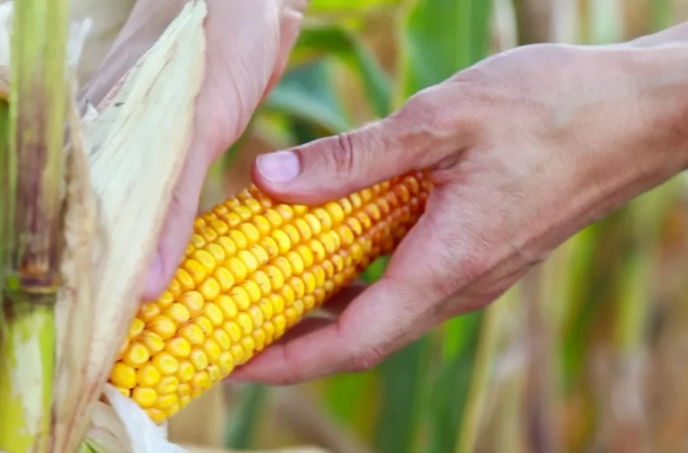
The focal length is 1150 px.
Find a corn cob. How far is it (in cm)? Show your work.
Position in the image: (255, 285)
Endpoints: (114, 385), (420, 171)
Size in pixels = √((420 - 114)² + (385 - 171)²) = 373 px
Physical size ≈ 12.5 cm
Depth = focal length × physical size / size in pixels = 1150 × 12.5 / 373 = 38.5 cm
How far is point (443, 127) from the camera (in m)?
0.417
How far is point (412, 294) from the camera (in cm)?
43.4
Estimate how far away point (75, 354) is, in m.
0.319
